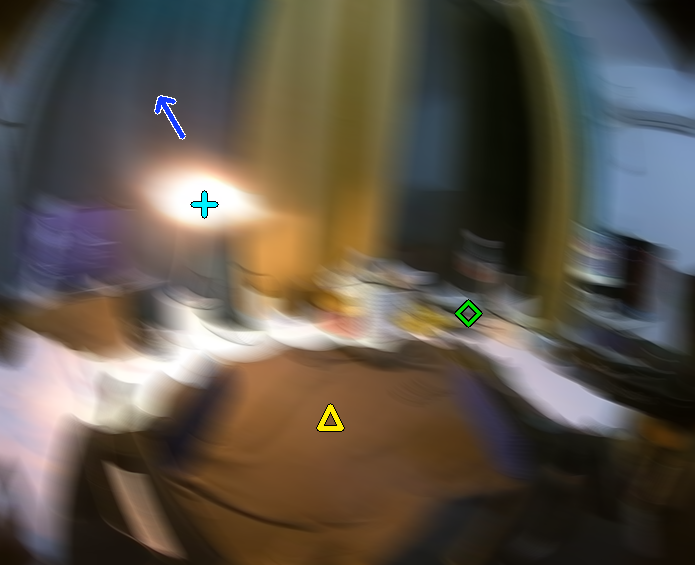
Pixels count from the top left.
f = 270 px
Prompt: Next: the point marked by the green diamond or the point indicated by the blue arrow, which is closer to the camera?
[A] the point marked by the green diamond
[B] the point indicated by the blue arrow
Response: B

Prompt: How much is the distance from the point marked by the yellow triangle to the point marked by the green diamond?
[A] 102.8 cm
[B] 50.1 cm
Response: B

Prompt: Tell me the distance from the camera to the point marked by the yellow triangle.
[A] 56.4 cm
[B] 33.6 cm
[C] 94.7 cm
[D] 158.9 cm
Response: B

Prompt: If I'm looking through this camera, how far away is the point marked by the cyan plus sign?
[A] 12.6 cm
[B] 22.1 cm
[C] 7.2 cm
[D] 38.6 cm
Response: D

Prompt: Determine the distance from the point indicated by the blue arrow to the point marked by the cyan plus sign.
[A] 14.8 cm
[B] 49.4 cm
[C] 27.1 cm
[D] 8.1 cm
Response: C

